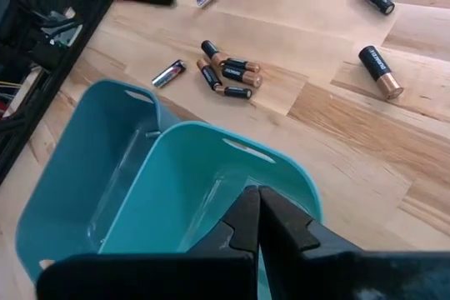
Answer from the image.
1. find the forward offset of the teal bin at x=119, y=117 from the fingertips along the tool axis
8.8 inches.
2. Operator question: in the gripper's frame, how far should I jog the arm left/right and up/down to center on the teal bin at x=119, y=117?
6.0 inches left / 0.9 inches down.
